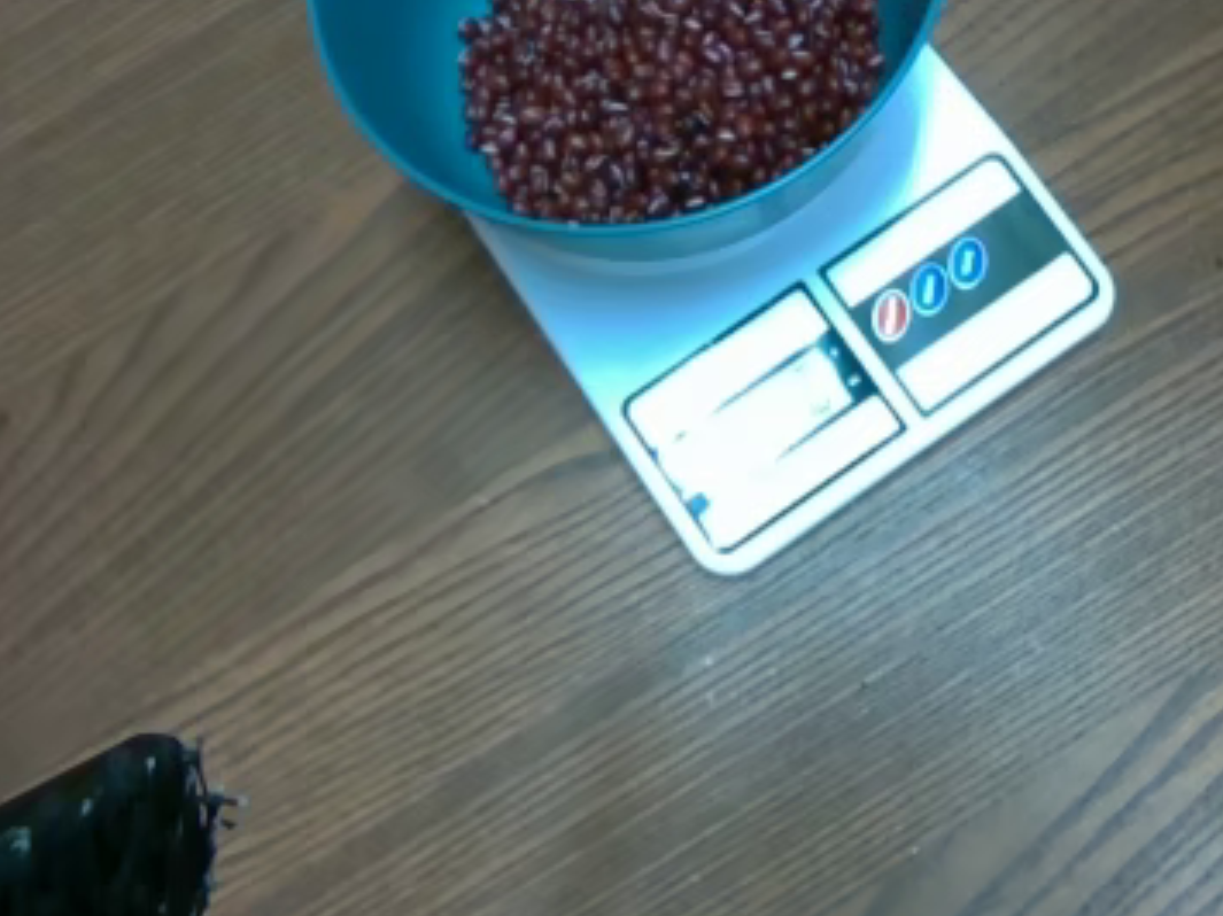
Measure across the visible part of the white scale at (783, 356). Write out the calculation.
True size ≈ 15.4 cm
Edges: (593, 408), (1003, 135)
Apparent size = √((1003 − 593)² + (408 − 135)²) = 493 px
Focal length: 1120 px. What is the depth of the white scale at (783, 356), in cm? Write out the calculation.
Distance = focal length × true size ÷ apparent size = 1120 × 15.4 ÷ 493 = 35.0 cm
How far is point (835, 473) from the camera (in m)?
0.336
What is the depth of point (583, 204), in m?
0.320
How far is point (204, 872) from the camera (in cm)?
9.9
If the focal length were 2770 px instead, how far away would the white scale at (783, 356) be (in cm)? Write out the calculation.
Distance = focal length × true size ÷ apparent size = 2770 × 15.4 ÷ 493 = 86.5 cm
